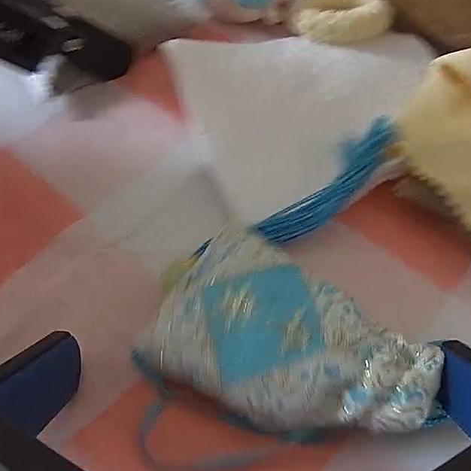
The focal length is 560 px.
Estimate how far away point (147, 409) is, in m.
0.14
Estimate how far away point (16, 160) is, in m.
0.20
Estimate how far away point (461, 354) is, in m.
0.12
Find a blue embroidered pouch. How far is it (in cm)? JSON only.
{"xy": [278, 358], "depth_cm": 13.3}
